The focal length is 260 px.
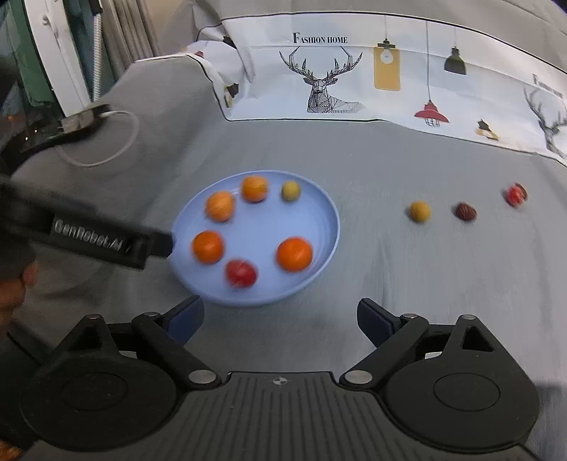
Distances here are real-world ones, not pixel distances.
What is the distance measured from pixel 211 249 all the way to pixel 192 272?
35 millimetres

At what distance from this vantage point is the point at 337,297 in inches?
10.12

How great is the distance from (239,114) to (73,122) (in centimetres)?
36.4

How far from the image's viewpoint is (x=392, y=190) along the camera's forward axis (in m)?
0.348

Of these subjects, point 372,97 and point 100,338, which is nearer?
point 100,338

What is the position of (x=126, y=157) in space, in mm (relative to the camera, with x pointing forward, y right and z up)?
(303, -211, 109)

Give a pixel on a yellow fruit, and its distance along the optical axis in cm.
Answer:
(420,212), 30.0 cm

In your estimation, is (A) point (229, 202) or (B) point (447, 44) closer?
(A) point (229, 202)

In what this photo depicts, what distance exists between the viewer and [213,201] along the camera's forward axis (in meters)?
0.324

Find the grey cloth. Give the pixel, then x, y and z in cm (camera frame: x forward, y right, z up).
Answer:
(408, 284), at (25.4, 13.2, -4.9)

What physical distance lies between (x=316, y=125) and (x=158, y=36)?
85.3 cm

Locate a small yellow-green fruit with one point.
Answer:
(291, 190)

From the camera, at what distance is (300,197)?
0.337 m

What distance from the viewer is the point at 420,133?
0.435 metres

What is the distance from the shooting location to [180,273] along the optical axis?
269 millimetres

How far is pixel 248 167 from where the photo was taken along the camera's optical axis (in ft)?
1.370

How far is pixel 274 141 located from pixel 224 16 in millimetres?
394

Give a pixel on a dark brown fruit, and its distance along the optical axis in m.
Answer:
(465, 211), 0.294 m

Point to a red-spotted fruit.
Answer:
(516, 194)

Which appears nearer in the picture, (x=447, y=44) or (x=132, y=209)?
(x=132, y=209)

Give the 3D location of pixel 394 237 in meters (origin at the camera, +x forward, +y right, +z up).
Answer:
(0.296, 0.134, 0.001)

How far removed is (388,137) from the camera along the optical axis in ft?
1.418
